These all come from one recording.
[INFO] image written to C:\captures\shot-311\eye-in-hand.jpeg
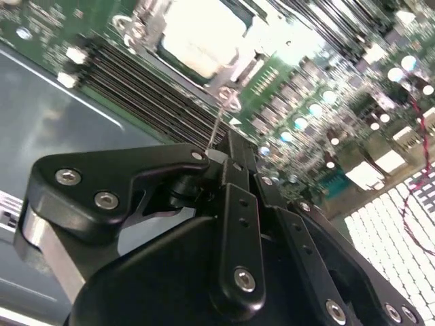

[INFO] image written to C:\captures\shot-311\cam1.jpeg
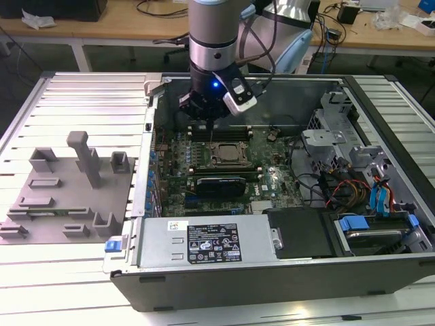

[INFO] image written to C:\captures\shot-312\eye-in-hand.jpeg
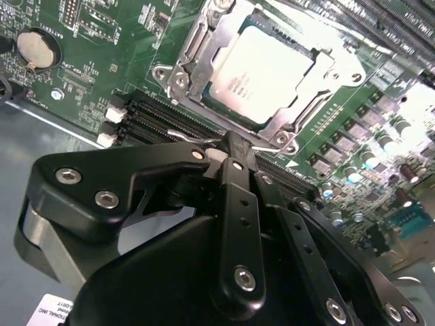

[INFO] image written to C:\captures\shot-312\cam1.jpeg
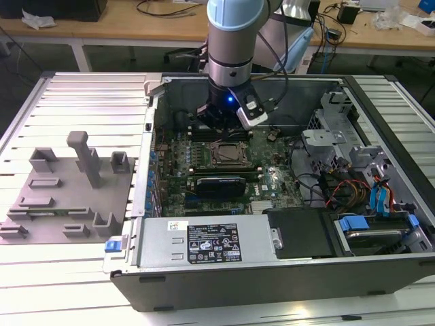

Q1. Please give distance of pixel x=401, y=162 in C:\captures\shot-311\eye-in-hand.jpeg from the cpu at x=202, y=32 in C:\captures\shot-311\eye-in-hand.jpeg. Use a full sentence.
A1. The distance separating pixel x=401, y=162 in C:\captures\shot-311\eye-in-hand.jpeg and the cpu at x=202, y=32 in C:\captures\shot-311\eye-in-hand.jpeg is roughly 16.3 cm.

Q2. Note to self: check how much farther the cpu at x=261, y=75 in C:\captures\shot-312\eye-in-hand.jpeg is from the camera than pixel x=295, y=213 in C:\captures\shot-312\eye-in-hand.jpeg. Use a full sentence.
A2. Taking pixel x=295, y=213 in C:\captures\shot-312\eye-in-hand.jpeg as the reference, the cpu at x=261, y=75 in C:\captures\shot-312\eye-in-hand.jpeg is farther away by 4.3 cm.

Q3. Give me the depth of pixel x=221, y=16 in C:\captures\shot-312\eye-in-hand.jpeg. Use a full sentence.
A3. Pixel x=221, y=16 in C:\captures\shot-312\eye-in-hand.jpeg is at a depth of 13.3 cm.

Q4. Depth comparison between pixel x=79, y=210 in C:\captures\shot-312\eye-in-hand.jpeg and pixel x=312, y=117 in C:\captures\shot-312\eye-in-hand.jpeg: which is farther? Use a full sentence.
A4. Comparing pixel x=79, y=210 in C:\captures\shot-312\eye-in-hand.jpeg with pixel x=312, y=117 in C:\captures\shot-312\eye-in-hand.jpeg, the object at greater depth is pixel x=312, y=117 in C:\captures\shot-312\eye-in-hand.jpeg.

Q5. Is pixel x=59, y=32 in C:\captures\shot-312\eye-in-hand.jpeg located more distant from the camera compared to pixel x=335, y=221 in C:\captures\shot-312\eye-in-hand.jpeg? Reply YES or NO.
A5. NO

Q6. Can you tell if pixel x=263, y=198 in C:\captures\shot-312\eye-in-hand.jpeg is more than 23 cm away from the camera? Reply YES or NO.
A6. NO

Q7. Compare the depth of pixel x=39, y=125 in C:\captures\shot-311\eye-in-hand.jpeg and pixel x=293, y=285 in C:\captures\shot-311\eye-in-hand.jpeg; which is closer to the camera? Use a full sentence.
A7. Pixel x=39, y=125 in C:\captures\shot-311\eye-in-hand.jpeg and pixel x=293, y=285 in C:\captures\shot-311\eye-in-hand.jpeg differ in depth, and the closer of them is pixel x=293, y=285 in C:\captures\shot-311\eye-in-hand.jpeg.

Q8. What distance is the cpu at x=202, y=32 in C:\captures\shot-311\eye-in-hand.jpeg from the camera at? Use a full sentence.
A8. The camera is separated from the cpu at x=202, y=32 in C:\captures\shot-311\eye-in-hand.jpeg by 16.9 cm.

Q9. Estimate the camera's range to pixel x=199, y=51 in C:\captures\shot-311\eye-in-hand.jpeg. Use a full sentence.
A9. The camera sees pixel x=199, y=51 in C:\captures\shot-311\eye-in-hand.jpeg at a depth of 17.6 cm.

